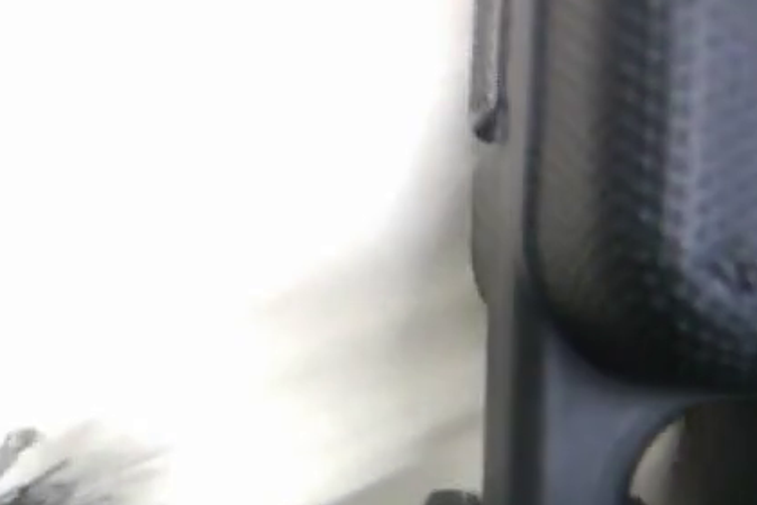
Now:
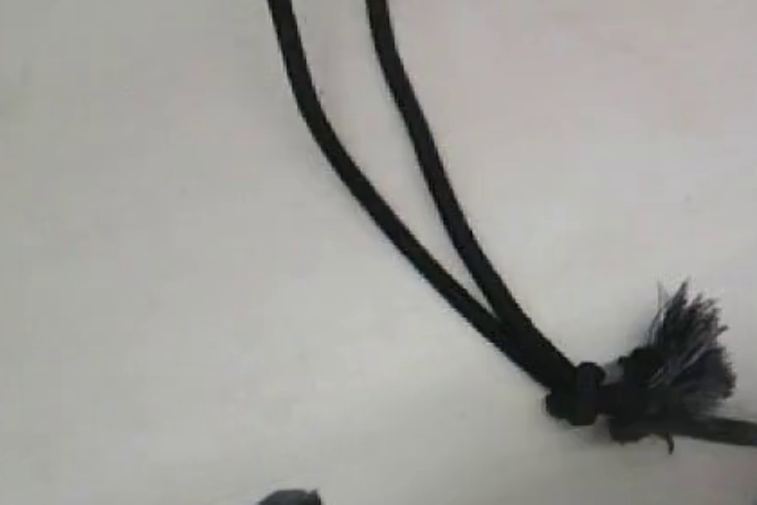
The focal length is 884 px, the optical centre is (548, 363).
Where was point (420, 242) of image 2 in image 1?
out of view
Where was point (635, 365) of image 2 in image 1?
out of view
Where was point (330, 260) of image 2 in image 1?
out of view
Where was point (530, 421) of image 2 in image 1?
out of view
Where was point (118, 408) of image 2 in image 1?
out of view
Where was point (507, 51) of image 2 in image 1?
out of view
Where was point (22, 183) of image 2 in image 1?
out of view
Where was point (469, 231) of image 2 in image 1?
out of view
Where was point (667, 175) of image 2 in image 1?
out of view
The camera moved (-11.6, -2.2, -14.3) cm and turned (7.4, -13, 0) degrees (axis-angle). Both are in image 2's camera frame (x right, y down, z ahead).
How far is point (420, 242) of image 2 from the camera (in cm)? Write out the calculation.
Match in image 1: out of view, so can't triangulate
Depth ≈ 28.7 cm
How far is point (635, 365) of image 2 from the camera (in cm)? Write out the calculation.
Match in image 1: out of view, so can't triangulate
Depth ≈ 27.5 cm
